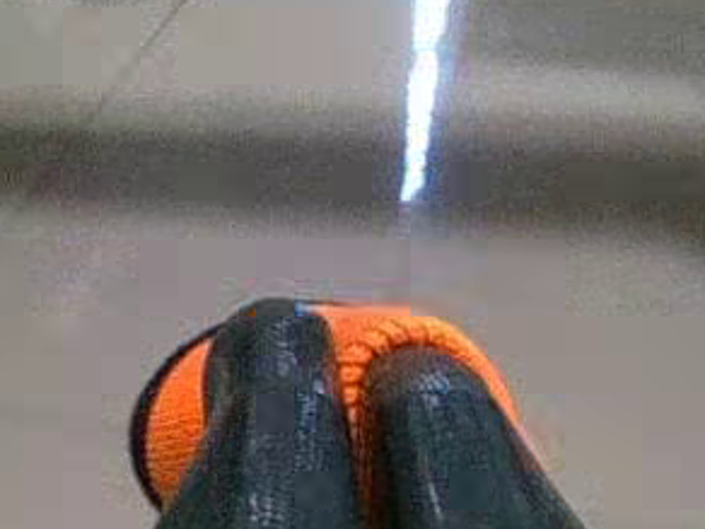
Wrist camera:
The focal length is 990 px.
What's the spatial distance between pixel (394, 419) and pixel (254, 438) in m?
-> 0.012 m
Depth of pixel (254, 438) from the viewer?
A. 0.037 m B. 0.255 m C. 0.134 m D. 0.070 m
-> D
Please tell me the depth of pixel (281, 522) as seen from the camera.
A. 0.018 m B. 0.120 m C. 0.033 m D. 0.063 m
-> D
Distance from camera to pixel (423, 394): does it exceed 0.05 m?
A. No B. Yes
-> B
